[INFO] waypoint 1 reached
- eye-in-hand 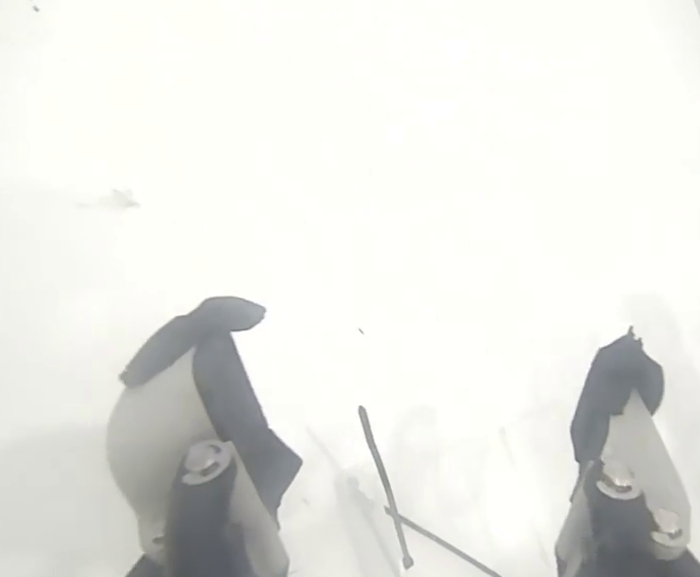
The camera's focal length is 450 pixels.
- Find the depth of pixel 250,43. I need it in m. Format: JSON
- {"answer_m": 0.249}
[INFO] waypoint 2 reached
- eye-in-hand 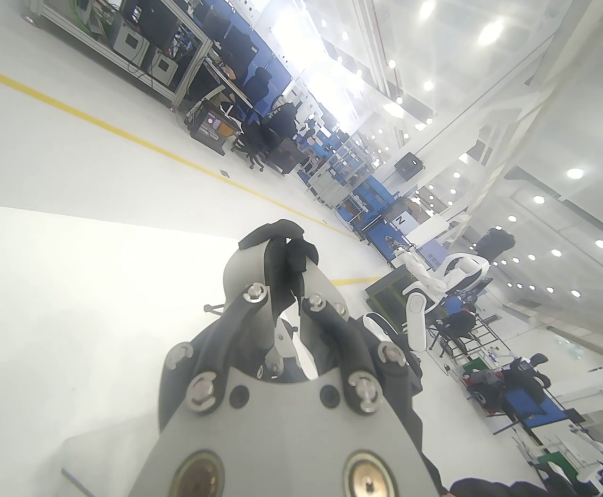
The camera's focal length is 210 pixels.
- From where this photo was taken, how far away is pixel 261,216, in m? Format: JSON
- {"answer_m": 2.564}
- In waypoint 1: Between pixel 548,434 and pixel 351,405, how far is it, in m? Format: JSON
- {"answer_m": 0.114}
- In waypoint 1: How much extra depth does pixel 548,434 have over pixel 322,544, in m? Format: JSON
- {"answer_m": 0.046}
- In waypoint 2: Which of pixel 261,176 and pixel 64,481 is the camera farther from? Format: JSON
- {"answer": "pixel 261,176"}
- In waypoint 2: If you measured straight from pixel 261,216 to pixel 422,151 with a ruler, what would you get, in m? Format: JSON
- {"answer_m": 6.797}
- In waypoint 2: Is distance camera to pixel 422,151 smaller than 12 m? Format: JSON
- {"answer": true}
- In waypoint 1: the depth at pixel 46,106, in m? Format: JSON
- {"answer_m": 0.212}
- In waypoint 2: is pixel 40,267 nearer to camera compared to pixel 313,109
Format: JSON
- {"answer": true}
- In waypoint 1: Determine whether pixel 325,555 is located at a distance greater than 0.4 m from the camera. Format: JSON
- {"answer": false}
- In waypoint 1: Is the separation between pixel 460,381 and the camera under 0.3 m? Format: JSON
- {"answer": true}
